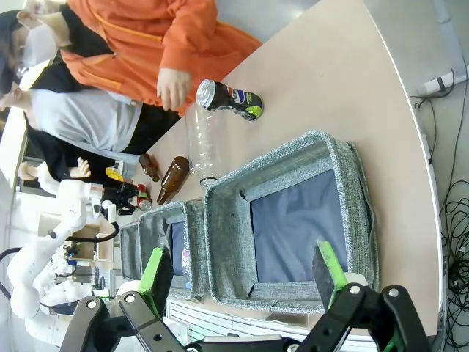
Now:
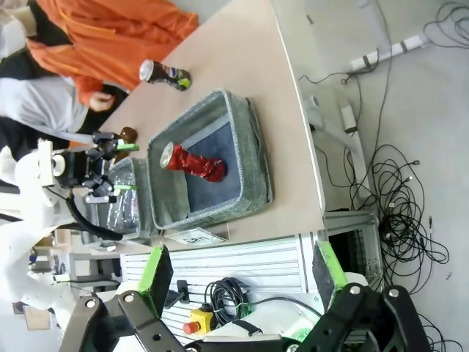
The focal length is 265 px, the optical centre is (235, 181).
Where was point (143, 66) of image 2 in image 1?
[201, 87]
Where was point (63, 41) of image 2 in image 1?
[102, 49]
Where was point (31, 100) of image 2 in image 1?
[71, 115]
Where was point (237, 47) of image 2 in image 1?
[327, 68]
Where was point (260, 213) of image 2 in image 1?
hidden
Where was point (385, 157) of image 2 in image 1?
[460, 195]
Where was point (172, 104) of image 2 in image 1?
[238, 137]
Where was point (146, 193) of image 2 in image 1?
[202, 248]
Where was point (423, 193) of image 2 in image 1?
out of view
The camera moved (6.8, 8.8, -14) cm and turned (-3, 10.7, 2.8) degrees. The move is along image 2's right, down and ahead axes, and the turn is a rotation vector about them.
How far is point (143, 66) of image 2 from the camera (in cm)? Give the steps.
Same point in image 1: (201, 87)
Lens distortion: too large to triangulate
Depth ≈ 59.7 cm
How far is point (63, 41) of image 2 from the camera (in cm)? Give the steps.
Same point in image 1: (102, 49)
Lens distortion: too large to triangulate
Depth ≈ 71.2 cm
